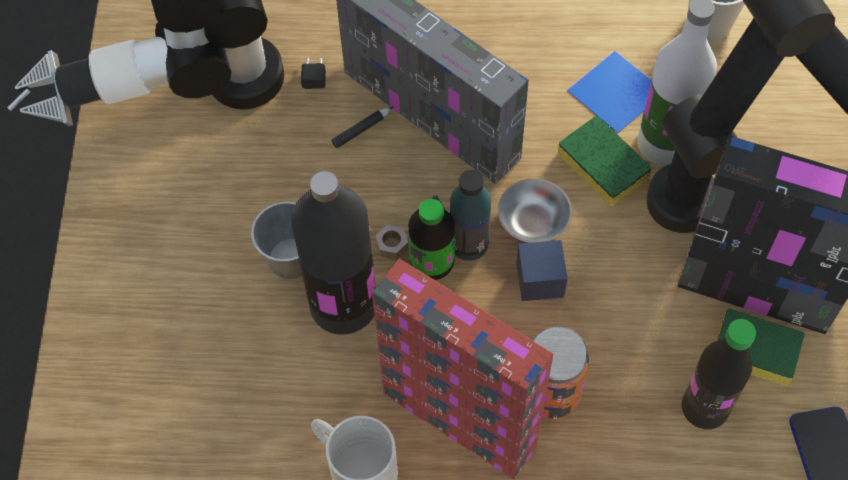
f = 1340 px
Estimate how far the mug located at (x=358, y=449) lies from the sponge located at (x=769, y=347) in the physical scene.
About 0.53 m

Estimate how far the bottle located at (x=720, y=377) lies from the charger located at (x=313, y=75) in the physical scene.
About 0.72 m

Estimate how far point (x=316, y=434) lies from point (x=554, y=370) in the physical scene.
About 0.30 m

Estimate how far point (x=689, y=200) lies from point (x=609, y=355) in the physical scene.
About 0.23 m

Estimate how far point (x=317, y=187) lies from point (x=113, y=122) in the physical scene.
About 0.53 m

